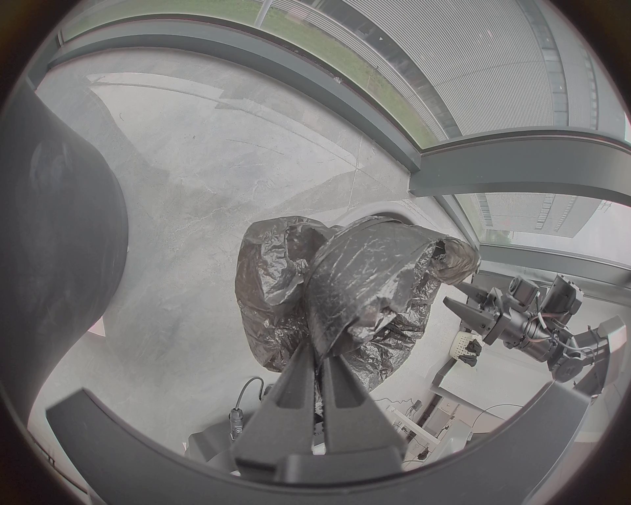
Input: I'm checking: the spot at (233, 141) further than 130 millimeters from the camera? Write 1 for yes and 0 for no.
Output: 1
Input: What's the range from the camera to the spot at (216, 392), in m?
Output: Around 0.302 meters.
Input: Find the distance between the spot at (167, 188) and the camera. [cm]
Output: Around 22.8 centimeters.
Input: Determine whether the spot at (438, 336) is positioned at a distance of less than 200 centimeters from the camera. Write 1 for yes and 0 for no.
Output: 1
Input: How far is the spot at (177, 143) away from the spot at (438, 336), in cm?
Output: Around 168.5 centimeters.
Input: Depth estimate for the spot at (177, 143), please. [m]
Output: Around 0.221 meters.
